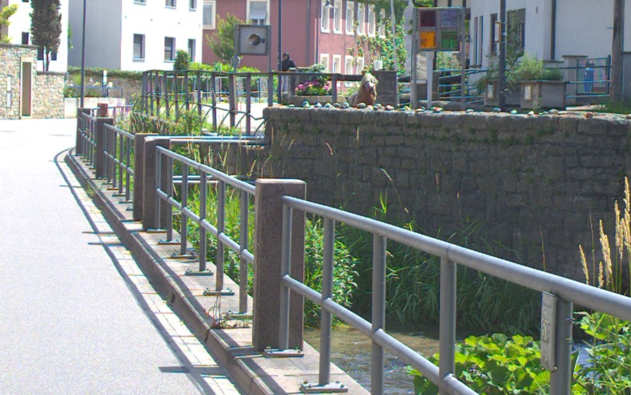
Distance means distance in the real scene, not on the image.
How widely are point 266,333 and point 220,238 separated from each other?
5.88 metres

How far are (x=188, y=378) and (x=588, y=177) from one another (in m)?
8.10

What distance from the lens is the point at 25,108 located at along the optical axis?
7665cm

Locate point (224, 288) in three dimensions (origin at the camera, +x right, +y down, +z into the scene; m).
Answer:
(-0.78, 0.78, 17.23)

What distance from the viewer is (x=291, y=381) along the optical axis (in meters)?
11.6

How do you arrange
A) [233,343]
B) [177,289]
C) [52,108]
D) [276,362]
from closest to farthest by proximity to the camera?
[276,362] → [233,343] → [177,289] → [52,108]

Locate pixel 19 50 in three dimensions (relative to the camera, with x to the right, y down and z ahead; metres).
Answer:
(-11.24, -5.54, 75.76)

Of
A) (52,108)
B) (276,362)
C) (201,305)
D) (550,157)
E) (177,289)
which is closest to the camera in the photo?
(276,362)

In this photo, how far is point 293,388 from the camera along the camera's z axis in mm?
11313

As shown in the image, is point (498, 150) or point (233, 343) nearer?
point (233, 343)

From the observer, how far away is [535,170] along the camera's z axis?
20.3 metres

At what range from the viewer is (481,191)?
68.8 feet

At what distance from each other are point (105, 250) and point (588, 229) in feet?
18.5

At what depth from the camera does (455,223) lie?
2132 cm

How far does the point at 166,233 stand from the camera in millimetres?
23313

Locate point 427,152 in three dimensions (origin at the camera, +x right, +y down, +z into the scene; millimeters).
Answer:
(1215, -487, 21733)

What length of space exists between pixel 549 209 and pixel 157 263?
4.22 meters

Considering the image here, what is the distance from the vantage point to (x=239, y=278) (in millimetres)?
16841

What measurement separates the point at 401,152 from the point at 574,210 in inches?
117

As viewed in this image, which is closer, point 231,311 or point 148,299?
point 231,311

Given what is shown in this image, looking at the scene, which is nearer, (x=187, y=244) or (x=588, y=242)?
(x=588, y=242)

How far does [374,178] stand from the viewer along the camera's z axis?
892 inches

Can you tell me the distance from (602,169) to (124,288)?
189 inches
